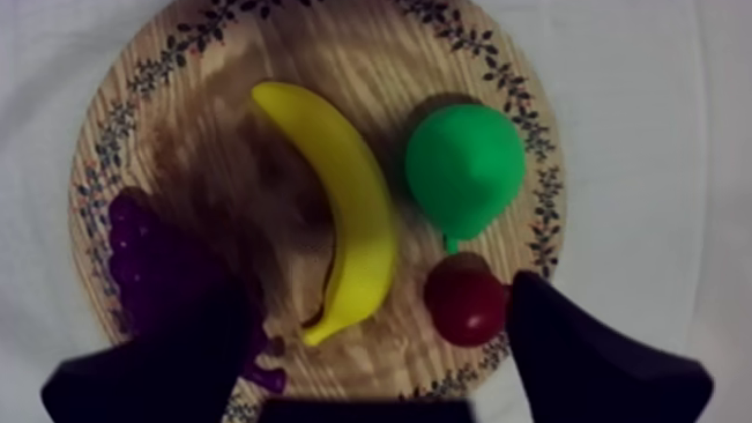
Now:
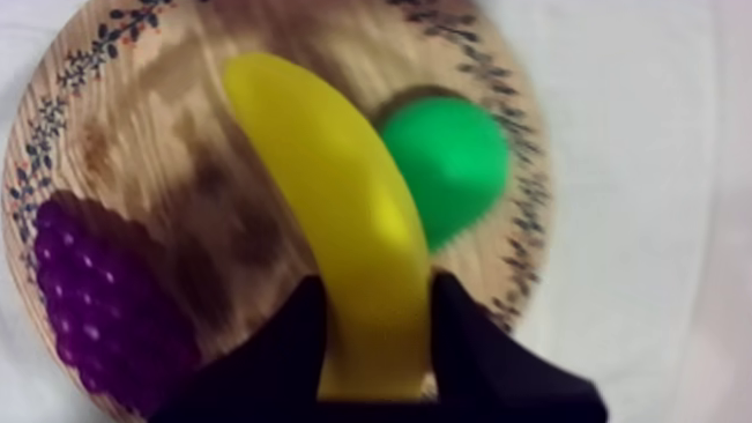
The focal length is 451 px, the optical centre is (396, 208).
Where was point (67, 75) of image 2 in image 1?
[137, 81]
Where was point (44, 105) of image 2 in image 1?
[114, 108]
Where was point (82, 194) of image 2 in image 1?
[150, 191]
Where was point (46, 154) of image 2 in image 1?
[116, 153]
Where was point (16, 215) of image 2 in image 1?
[84, 211]
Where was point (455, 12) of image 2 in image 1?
[478, 28]
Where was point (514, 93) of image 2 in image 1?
[530, 97]
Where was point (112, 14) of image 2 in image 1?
[180, 27]
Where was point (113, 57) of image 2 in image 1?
[181, 65]
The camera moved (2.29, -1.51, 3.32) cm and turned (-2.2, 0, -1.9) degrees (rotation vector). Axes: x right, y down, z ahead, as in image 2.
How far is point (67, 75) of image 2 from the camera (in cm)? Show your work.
Same point in image 1: (137, 81)
Lens distortion: too large to triangulate
Estimated depth ≈ 16.4 cm
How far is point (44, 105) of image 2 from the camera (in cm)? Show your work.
Same point in image 1: (114, 108)
Lens distortion: too large to triangulate
Estimated depth ≈ 16.2 cm
